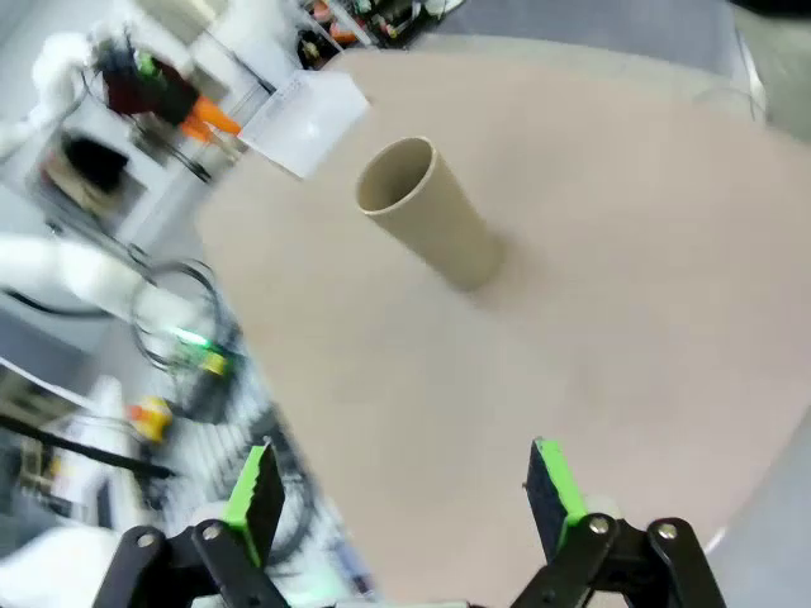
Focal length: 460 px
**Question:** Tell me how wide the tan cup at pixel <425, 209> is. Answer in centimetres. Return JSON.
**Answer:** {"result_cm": 7.1}

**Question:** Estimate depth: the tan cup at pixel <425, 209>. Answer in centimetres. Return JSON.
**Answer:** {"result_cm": 37.1}

